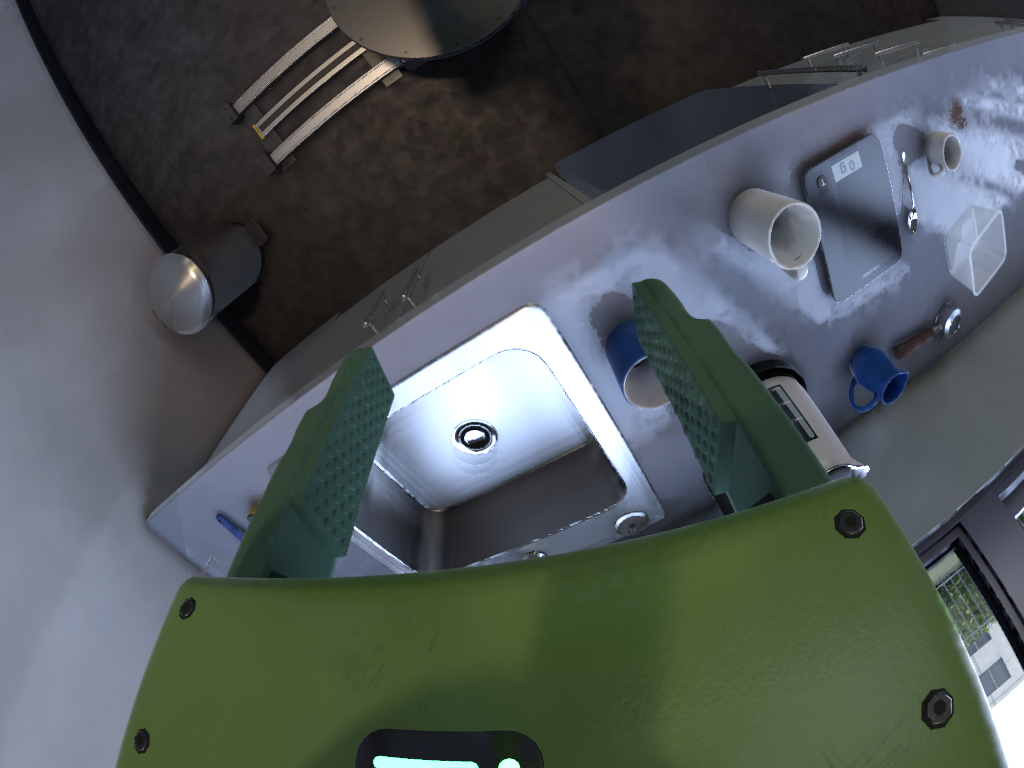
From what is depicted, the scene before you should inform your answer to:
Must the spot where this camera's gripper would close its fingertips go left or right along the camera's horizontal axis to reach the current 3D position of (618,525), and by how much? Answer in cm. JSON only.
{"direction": "right", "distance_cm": 19.8}

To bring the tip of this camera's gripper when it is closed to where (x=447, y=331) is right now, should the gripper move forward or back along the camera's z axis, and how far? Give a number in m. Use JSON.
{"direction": "forward", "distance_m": 0.392}

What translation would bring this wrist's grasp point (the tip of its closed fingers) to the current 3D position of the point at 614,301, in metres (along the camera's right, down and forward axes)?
(0.131, -0.088, 0.381)

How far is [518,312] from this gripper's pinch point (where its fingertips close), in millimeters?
386

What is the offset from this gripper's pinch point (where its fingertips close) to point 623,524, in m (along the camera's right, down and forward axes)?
(0.208, 0.274, 0.608)

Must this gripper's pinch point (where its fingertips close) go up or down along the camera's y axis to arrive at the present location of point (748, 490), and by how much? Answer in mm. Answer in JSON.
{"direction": "down", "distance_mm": 36}

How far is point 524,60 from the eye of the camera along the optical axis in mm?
1003

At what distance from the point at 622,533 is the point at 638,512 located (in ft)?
0.196

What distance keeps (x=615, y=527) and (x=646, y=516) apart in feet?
0.200

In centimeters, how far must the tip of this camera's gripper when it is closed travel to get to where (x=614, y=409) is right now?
50.0

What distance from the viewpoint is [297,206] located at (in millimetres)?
1189

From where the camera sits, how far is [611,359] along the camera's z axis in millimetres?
524

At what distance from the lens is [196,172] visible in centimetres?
107.0

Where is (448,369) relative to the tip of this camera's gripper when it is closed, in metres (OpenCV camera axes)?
(-0.081, -0.003, 0.419)

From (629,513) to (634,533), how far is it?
0.041 metres

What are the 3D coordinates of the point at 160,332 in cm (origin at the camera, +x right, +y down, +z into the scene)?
(-108.5, -15.9, 102.8)

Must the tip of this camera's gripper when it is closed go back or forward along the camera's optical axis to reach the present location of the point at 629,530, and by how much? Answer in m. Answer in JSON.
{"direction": "forward", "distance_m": 0.597}

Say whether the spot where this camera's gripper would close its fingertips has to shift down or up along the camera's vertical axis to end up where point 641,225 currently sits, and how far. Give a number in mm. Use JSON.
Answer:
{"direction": "up", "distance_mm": 171}

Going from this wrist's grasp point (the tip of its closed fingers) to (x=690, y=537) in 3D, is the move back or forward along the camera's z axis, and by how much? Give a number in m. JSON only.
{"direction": "back", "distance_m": 0.101}

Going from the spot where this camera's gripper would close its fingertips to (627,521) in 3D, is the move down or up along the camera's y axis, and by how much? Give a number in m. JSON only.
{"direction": "down", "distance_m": 0.267}
